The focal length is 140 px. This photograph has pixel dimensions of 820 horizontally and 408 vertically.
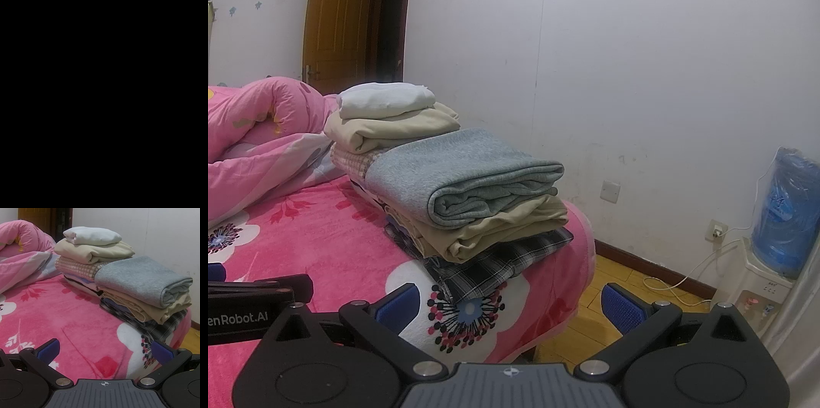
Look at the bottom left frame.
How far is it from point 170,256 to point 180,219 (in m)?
0.381

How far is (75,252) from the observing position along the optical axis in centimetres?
43.0

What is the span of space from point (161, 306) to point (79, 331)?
21.2 centimetres

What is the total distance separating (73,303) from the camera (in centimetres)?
49.4

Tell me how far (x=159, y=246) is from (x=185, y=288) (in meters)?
1.040

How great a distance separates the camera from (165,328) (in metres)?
0.363

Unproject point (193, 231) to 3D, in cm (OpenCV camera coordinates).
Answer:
(80.4, -67.4, 91.0)

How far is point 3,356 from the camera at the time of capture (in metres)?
0.074

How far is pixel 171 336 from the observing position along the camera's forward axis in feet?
1.408

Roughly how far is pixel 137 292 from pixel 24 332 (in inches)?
12.23

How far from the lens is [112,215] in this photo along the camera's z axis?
1.409 meters

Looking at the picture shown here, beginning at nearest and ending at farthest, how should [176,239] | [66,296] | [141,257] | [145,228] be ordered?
[141,257] < [66,296] < [176,239] < [145,228]

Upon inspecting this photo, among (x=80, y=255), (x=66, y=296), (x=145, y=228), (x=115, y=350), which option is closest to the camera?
(x=115, y=350)

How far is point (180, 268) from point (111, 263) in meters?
1.053

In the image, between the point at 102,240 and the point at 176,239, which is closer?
the point at 102,240

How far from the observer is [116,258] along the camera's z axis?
1.551 ft

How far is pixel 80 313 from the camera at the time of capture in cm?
44.1

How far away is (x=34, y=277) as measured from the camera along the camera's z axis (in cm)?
63.8

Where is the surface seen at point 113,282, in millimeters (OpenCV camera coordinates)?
(33, -65, 362)

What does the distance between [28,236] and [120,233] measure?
1.165 metres

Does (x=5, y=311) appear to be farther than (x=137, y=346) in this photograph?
Yes

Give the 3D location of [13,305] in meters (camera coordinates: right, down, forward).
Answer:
(-0.333, -0.009, 0.476)

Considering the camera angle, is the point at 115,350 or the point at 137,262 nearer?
the point at 115,350
